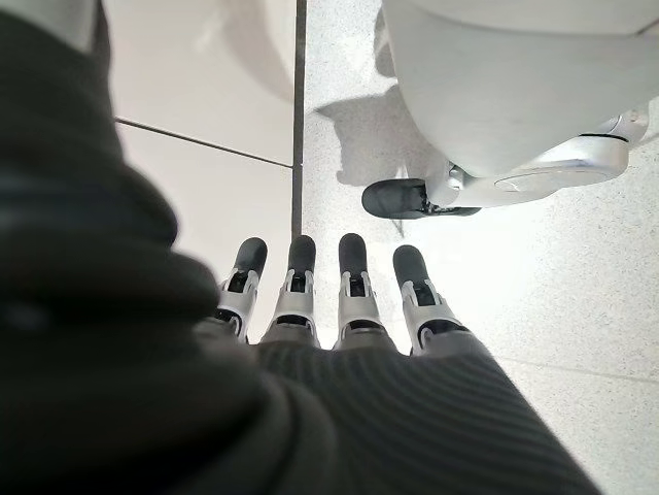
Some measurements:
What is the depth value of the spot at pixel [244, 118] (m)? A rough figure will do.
About 0.36 metres.

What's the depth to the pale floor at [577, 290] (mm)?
About 439 millimetres.

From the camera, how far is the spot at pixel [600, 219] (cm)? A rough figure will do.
About 42 centimetres.

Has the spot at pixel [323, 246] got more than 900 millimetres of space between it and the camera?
No.

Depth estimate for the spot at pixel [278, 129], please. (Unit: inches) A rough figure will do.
About 17 inches.

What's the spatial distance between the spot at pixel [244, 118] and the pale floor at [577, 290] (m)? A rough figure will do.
About 0.52 metres.

